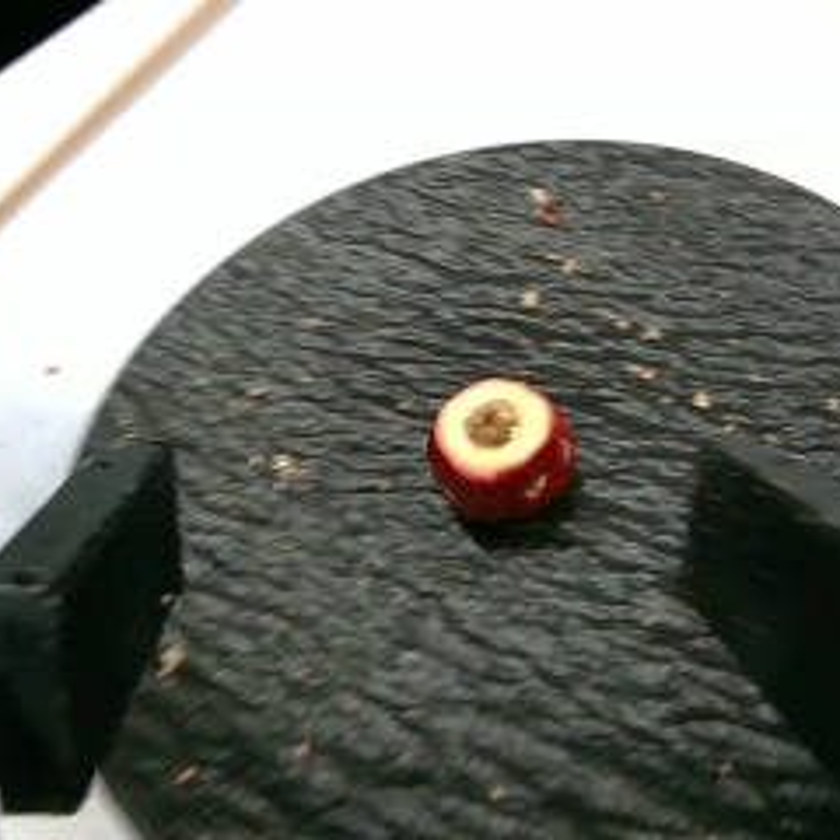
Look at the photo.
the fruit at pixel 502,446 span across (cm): 3.0
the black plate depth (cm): 15.2
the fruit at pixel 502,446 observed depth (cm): 16.1
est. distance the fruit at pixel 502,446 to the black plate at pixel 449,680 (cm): 4.9
